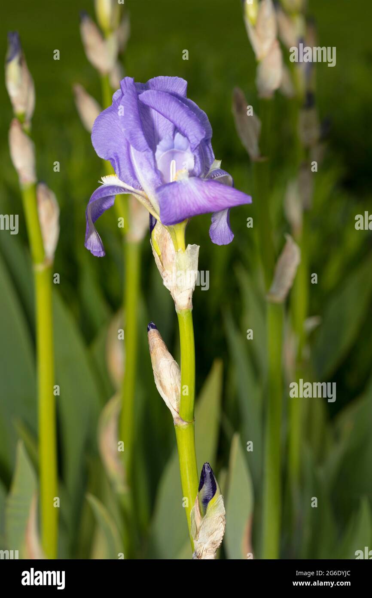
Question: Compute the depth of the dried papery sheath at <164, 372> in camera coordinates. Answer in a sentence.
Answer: Its depth is about 0.430 m.

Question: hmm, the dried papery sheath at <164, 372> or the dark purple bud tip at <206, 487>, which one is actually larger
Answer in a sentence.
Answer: bigger is the dried papery sheath

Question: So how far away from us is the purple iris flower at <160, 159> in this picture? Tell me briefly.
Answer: Looks like 0.437 m.

